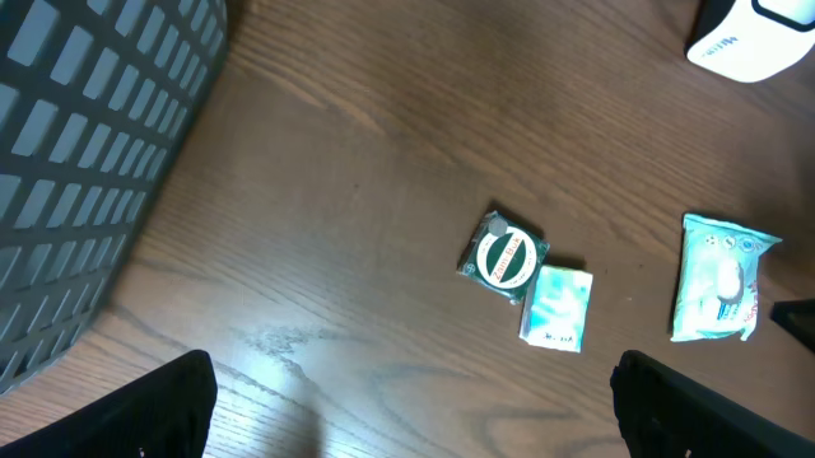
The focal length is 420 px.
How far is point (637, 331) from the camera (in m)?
0.417
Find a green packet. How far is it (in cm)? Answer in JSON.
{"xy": [502, 258], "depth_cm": 37.7}
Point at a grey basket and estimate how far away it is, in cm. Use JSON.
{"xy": [111, 62], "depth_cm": 21.3}
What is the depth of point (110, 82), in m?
0.218
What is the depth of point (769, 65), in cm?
40.0
